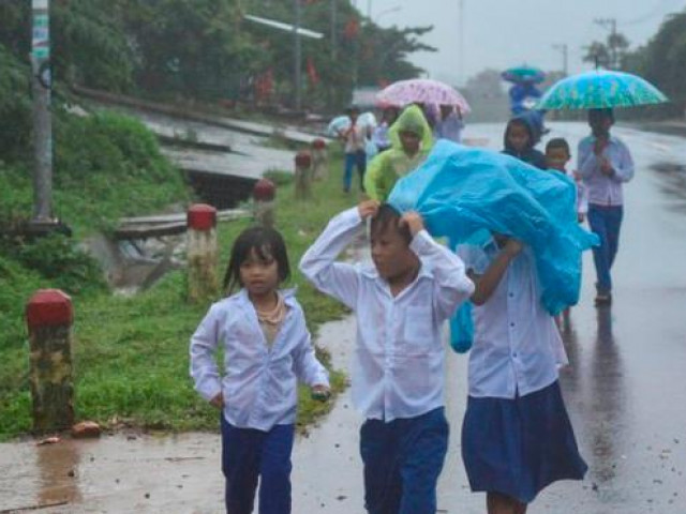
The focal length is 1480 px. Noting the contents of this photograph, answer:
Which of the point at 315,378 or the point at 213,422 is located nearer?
the point at 315,378

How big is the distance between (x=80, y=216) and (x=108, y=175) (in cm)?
362

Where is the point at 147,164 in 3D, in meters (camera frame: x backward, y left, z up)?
(-23.62, 3.12, 1.48)

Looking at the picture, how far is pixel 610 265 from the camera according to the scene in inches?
471

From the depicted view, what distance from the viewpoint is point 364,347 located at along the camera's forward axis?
5355mm

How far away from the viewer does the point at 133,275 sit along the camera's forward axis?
17062mm

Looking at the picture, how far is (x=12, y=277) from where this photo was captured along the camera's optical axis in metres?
13.4

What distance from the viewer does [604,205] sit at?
464 inches

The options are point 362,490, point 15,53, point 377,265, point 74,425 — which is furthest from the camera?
point 15,53

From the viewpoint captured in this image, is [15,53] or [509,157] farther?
[15,53]

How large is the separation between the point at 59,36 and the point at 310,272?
14.4 m

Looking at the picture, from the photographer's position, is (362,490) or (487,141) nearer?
(362,490)

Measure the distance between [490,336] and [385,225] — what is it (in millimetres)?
643

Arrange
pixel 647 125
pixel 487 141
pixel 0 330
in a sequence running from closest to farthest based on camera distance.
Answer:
pixel 0 330 → pixel 487 141 → pixel 647 125

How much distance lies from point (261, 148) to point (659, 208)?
14126mm

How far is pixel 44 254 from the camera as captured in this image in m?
14.1

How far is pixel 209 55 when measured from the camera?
133 feet

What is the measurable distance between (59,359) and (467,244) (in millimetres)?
3121

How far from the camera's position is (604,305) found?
11945mm

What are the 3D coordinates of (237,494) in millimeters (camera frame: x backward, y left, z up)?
(-5691, 406, -913)

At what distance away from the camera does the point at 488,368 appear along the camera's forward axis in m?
5.50

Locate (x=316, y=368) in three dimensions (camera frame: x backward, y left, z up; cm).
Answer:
(-569, 10, -43)

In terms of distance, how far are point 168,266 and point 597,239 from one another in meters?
10.3
